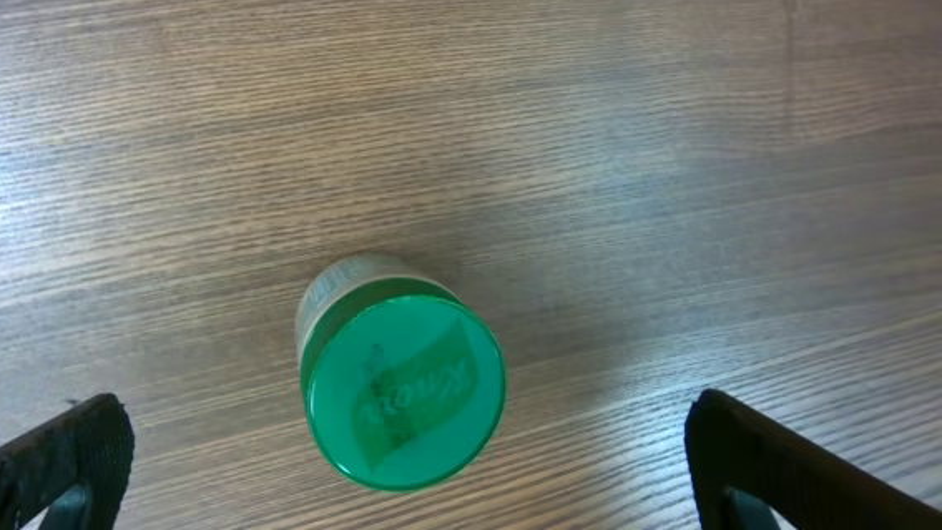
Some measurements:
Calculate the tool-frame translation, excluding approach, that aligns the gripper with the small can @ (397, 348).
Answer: 0.1 in left and 1.4 in down
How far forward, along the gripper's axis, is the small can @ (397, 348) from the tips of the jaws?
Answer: 2.6 in
